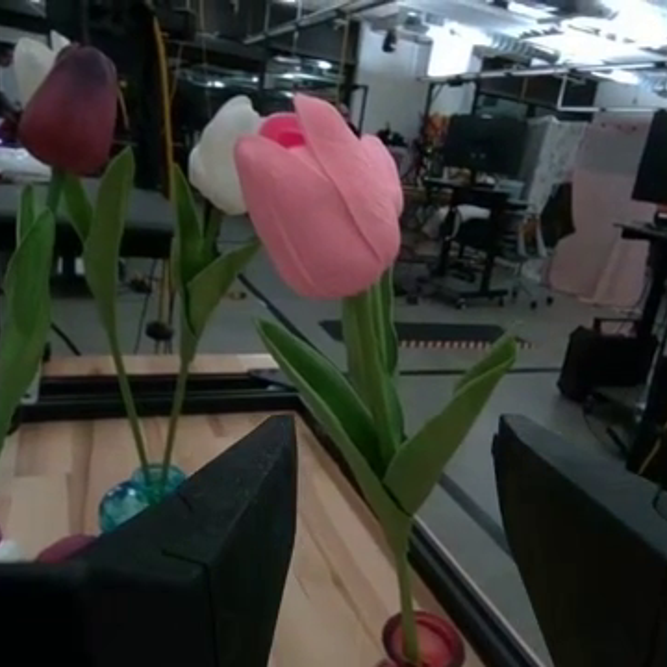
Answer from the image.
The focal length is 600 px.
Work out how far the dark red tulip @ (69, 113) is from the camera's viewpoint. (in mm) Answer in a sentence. In camera coordinates, the dark red tulip @ (69, 113) has a depth of 213 mm.
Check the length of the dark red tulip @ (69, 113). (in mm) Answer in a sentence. At full length, the dark red tulip @ (69, 113) measures close to 46 mm.
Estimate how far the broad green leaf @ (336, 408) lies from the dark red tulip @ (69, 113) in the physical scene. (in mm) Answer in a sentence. The dark red tulip @ (69, 113) and the broad green leaf @ (336, 408) sit about 142 mm from each other.
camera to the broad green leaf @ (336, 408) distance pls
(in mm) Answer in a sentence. In this image, the depth of the broad green leaf @ (336, 408) is roughly 186 mm.
